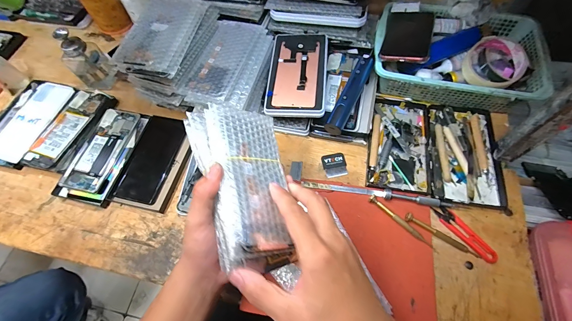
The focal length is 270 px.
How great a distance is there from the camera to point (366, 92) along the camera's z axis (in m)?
0.49

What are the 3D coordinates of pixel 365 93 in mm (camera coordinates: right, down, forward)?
(143, -121, 484)

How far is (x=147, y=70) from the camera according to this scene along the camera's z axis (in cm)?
40.1

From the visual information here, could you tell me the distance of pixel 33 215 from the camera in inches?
17.46

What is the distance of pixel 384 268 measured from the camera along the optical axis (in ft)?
1.20

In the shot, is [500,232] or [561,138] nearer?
[500,232]

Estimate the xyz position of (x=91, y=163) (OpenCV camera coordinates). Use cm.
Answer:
(-33.6, 0.5, 46.1)

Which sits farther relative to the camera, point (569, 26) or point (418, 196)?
point (569, 26)

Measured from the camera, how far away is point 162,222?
0.42m

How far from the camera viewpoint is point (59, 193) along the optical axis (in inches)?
17.67

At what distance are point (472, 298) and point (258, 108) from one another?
16.74 inches

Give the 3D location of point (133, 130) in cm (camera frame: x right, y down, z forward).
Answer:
(-28.0, -5.6, 49.2)

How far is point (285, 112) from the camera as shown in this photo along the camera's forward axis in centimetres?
44.2

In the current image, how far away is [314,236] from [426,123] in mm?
345

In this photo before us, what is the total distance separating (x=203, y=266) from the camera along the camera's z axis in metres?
0.28

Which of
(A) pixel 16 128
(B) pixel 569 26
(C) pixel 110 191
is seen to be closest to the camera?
(C) pixel 110 191

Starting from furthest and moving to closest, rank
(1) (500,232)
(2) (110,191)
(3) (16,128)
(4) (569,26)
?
(4) (569,26)
(3) (16,128)
(2) (110,191)
(1) (500,232)

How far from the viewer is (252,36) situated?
474 mm

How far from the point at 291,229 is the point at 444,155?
0.33 meters

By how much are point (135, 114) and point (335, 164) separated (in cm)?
38.2

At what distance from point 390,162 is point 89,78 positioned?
0.62m

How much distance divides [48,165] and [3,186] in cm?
9.8

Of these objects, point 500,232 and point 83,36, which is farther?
point 83,36
